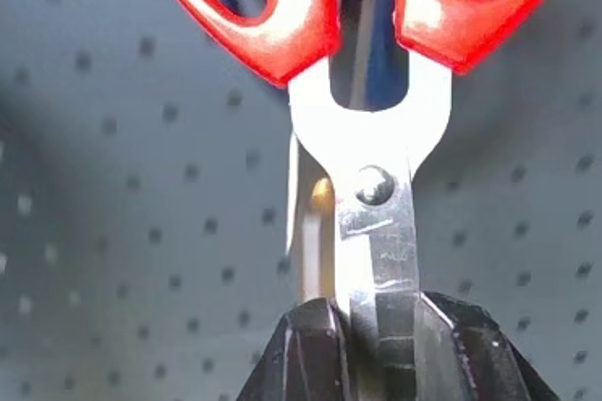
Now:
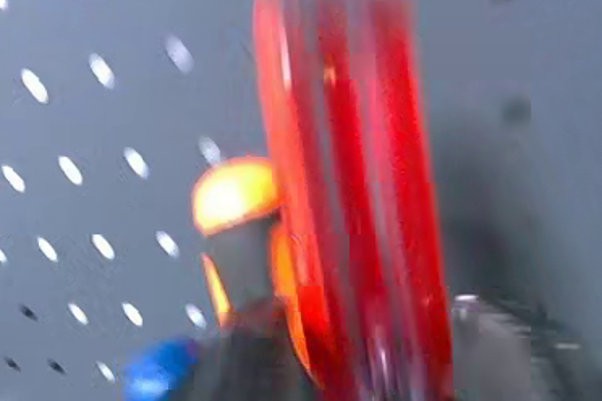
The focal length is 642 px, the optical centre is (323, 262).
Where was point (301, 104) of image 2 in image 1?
out of view
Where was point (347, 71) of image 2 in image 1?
out of view
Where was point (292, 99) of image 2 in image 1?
out of view
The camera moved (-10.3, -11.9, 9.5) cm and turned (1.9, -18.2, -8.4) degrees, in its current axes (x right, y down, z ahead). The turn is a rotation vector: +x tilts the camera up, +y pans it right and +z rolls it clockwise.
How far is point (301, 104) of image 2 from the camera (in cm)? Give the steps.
In image 1: out of view, so can't triangulate
Estimated depth ~ 8.0 cm
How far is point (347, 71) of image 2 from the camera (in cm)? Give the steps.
In image 1: out of view, so can't triangulate
Estimated depth ~ 7.9 cm
